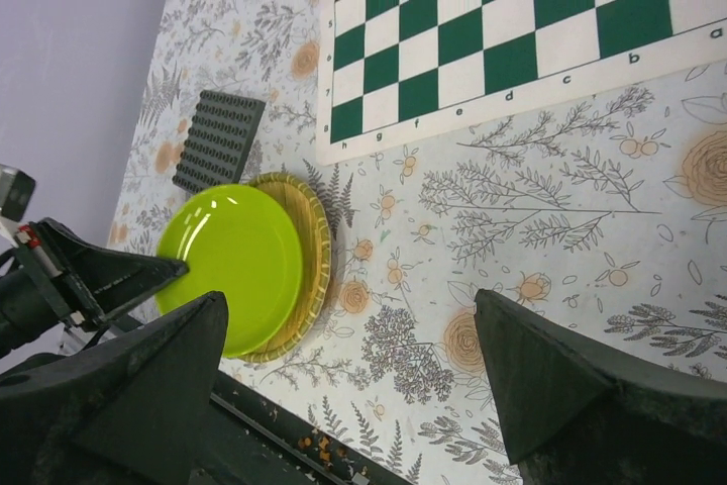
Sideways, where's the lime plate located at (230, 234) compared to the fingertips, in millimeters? Approximately 114 mm left.
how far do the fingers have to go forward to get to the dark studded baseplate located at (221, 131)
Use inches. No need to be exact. The dark studded baseplate located at (221, 131): 14 in.
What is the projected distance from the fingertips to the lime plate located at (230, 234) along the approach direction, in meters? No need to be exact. Around 0.19 m to go.
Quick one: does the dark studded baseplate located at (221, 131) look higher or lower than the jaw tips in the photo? In the photo, the dark studded baseplate located at (221, 131) appears higher than the jaw tips.
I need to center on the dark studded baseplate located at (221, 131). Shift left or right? I'd say left.
